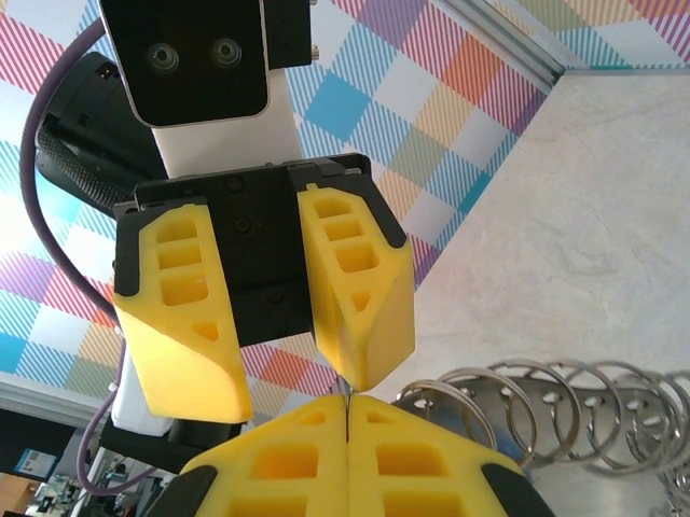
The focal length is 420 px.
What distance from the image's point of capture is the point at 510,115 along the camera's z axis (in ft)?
2.580

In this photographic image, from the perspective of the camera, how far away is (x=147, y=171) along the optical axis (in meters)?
0.206

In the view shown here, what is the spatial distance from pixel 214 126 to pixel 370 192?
5.8cm

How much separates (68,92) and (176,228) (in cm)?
12.4

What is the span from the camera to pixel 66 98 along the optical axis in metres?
0.192

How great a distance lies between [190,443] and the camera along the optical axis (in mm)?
424

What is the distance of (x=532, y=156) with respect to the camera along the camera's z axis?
68.4cm

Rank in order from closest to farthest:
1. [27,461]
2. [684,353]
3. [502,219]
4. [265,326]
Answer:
[265,326] → [684,353] → [502,219] → [27,461]

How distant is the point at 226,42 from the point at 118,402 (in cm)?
35.2

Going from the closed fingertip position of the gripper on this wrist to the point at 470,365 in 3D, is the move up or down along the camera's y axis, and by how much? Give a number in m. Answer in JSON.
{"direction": "down", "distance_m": 0.118}

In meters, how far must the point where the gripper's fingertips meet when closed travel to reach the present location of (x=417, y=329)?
0.694

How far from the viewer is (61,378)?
32.98 inches

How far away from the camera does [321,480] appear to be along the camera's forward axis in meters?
0.060

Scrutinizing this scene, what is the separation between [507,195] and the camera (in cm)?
69.8

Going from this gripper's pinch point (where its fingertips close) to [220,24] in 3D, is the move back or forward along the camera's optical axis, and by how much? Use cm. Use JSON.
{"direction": "forward", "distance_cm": 3.0}

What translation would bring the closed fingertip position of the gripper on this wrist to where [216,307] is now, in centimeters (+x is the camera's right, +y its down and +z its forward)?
(-3.0, -2.4, 0.3)

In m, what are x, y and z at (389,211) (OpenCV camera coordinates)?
(0.015, -0.015, 0.127)

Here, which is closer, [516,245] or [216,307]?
[216,307]

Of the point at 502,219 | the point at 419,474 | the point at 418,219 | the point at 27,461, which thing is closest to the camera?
the point at 419,474

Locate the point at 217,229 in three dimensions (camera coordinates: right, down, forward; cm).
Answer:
(-4.3, -1.1, 14.8)

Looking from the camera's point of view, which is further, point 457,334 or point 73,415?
point 73,415

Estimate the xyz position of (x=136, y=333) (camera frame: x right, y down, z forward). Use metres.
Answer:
(-0.045, 0.016, 0.094)

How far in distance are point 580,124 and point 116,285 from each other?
2.271 feet

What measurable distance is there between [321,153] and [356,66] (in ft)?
0.507

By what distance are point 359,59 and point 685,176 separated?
1.592 ft

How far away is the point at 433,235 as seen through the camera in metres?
0.857
